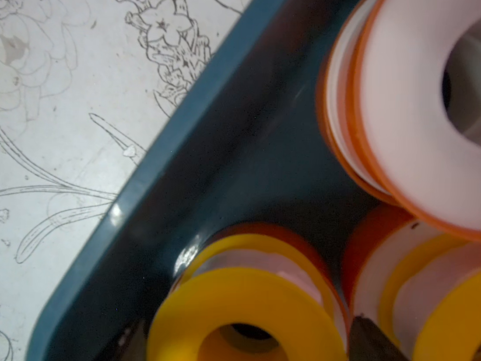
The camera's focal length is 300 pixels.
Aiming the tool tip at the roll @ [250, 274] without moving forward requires 0 cm right and 3 cm up.
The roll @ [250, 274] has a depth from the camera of 8 cm.
